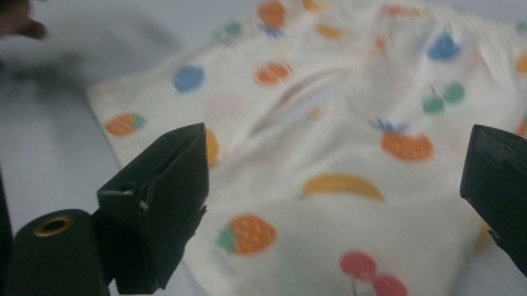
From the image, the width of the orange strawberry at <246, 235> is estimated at 0.9 inches.
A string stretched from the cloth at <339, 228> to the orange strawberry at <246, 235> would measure 2.0 inches.
